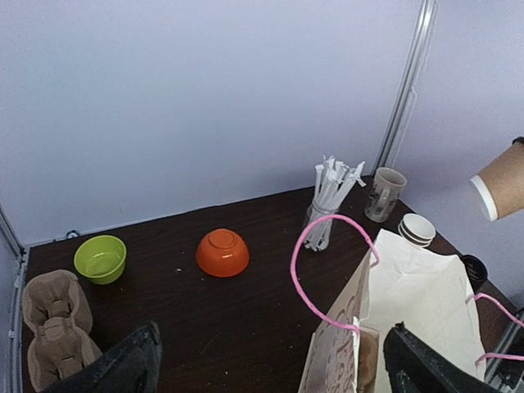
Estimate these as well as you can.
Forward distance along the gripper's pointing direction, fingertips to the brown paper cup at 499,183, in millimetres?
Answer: 173 millimetres.
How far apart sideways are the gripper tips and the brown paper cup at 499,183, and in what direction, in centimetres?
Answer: 26.5 centimetres right.
